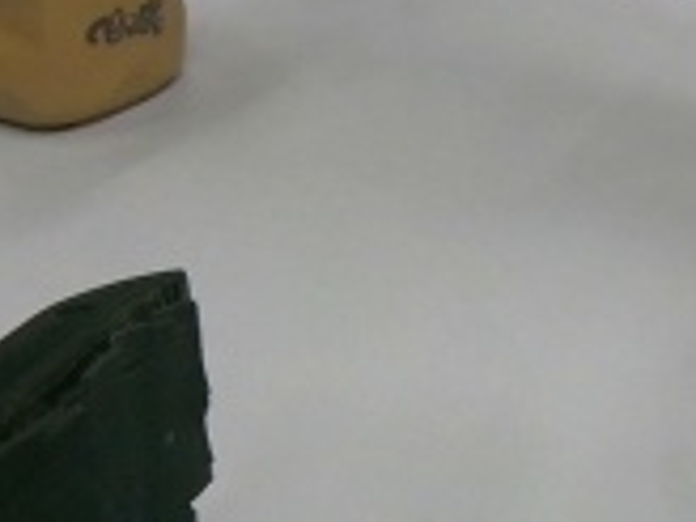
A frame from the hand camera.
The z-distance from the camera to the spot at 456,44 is 0.42 metres.
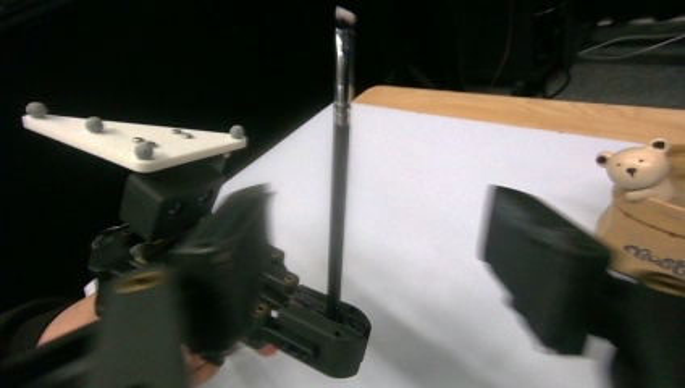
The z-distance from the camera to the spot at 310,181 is 0.49 metres.
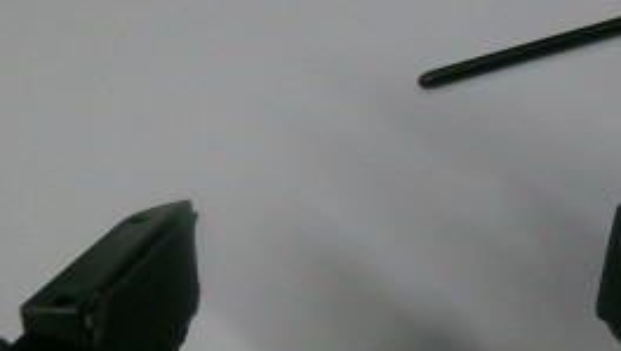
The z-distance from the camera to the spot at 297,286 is 0.16 metres.
